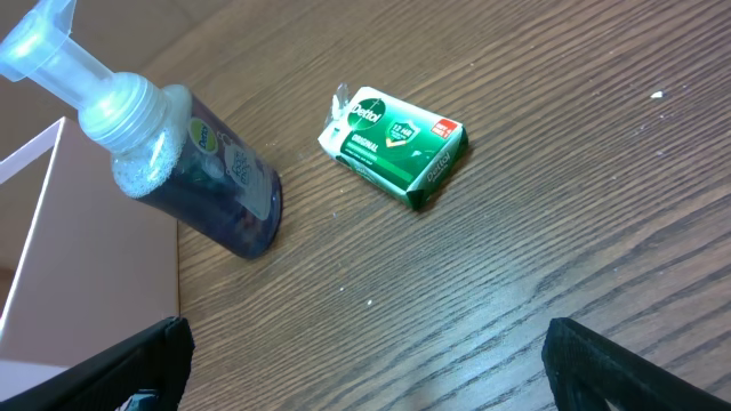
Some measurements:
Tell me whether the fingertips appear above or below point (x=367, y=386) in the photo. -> above
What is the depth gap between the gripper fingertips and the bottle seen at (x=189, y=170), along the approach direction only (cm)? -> about 12.1cm
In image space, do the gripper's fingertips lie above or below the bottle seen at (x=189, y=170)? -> below
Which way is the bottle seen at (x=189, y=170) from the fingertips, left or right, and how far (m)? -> left 0.096m
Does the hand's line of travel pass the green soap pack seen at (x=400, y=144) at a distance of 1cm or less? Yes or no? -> no
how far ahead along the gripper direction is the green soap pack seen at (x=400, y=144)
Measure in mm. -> about 145mm
